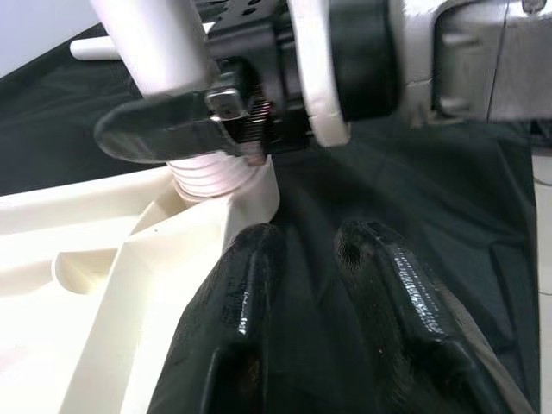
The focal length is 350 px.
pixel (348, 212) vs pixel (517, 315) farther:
pixel (348, 212)
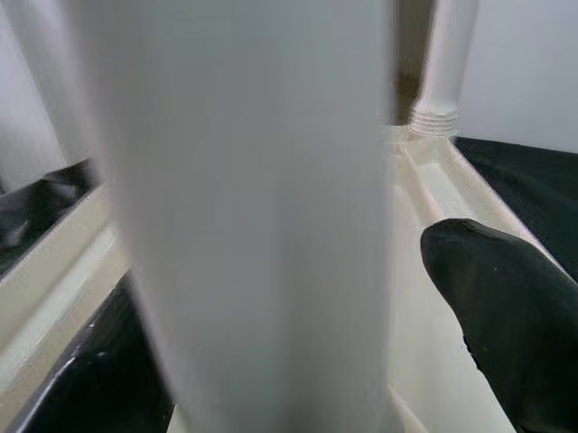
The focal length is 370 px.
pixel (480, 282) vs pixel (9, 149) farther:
pixel (9, 149)
